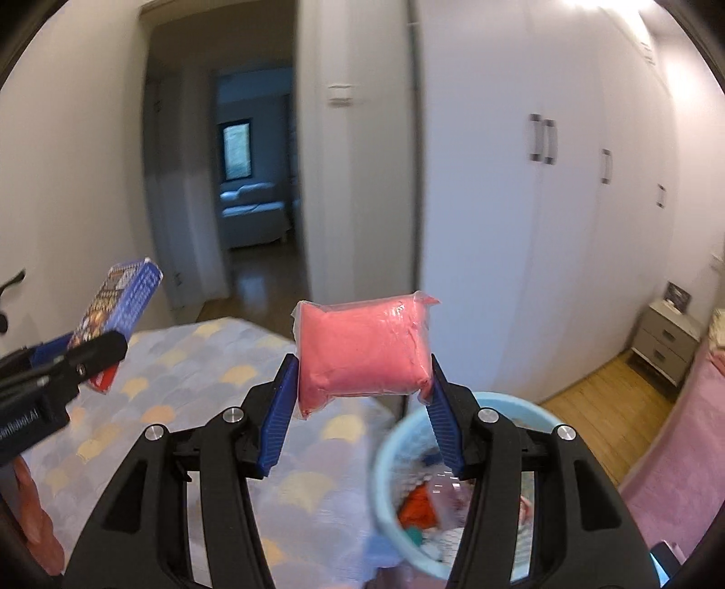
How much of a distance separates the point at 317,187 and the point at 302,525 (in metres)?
1.03

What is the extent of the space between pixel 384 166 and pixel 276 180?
4627 millimetres

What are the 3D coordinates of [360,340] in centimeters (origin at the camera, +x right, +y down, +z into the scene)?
(-0.1, 1.8, 10.8)

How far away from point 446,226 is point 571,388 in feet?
4.32

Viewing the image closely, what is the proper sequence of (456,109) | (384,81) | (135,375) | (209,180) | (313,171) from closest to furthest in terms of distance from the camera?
1. (135,375)
2. (456,109)
3. (384,81)
4. (313,171)
5. (209,180)

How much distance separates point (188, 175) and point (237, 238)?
1.79 meters

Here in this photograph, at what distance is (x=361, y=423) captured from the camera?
0.32 meters

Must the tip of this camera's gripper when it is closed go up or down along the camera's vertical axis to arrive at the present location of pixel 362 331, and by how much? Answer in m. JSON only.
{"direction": "up", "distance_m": 0.022}

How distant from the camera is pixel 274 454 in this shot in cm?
7.1

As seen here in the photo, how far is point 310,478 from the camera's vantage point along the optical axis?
0.24 m

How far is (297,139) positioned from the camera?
93.3cm

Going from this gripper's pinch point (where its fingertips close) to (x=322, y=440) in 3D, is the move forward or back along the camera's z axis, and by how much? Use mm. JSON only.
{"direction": "forward", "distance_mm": 158}

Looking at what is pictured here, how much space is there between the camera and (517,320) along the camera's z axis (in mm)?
756

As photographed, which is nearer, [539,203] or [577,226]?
[539,203]

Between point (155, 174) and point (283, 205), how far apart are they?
7.020ft

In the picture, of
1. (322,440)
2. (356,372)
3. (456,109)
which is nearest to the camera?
(356,372)

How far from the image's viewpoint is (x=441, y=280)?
60.0 centimetres

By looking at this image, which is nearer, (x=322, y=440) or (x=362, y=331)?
(x=362, y=331)

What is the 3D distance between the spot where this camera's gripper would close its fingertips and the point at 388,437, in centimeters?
22.3

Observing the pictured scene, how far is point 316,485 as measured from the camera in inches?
9.24

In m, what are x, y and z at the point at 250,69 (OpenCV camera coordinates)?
(-1.016, -2.032, 1.761)

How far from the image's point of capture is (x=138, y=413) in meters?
0.28

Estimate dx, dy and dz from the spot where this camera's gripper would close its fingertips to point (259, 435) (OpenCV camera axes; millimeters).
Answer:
(-30, 3, -61)

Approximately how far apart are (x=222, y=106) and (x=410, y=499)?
18.380ft

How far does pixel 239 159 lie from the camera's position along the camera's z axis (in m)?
4.41

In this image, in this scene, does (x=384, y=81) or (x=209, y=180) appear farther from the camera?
(x=209, y=180)

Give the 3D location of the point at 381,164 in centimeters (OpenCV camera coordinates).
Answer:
(5.1, -34.3, 68.2)
